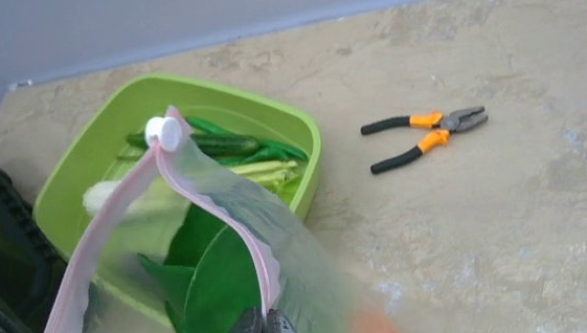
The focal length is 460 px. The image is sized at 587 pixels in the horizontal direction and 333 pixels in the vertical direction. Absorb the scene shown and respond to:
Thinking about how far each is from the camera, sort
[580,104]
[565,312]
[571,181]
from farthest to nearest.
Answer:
[580,104]
[571,181]
[565,312]

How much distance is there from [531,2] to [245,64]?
0.395 metres

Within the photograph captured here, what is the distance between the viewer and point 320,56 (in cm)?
67.4

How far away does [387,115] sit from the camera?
582 millimetres

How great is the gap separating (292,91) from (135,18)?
31.5 centimetres

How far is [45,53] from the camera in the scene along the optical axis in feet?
2.783

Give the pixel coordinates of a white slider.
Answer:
(163, 132)

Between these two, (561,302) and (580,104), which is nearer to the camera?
(561,302)

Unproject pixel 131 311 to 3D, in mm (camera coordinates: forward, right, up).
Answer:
(548, -205, -182)

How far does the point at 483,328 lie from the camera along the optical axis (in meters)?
0.421

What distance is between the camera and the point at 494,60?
1.891 ft

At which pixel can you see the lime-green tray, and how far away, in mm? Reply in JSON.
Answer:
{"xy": [82, 179], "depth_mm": 631}

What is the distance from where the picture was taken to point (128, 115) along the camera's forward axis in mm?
667

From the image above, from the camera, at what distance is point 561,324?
0.404 m

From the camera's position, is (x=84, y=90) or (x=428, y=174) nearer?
(x=428, y=174)

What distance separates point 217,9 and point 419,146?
0.404 m

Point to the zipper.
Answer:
(250,241)

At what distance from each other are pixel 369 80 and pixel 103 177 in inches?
15.92

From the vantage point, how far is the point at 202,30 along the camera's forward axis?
2.534ft

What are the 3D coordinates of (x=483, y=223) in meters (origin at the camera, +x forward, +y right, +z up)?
(0.474, 0.196, -0.059)
